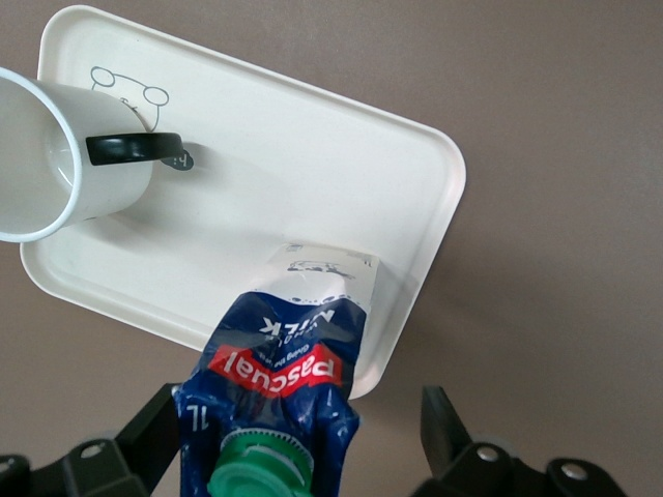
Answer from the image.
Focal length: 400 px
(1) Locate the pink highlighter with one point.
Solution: Not in the image.
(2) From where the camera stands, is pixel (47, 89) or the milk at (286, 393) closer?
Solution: The milk at (286, 393).
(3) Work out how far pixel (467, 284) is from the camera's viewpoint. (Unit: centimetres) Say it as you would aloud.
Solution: Thirty centimetres.
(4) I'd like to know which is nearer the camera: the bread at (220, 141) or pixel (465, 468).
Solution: Not in this picture.
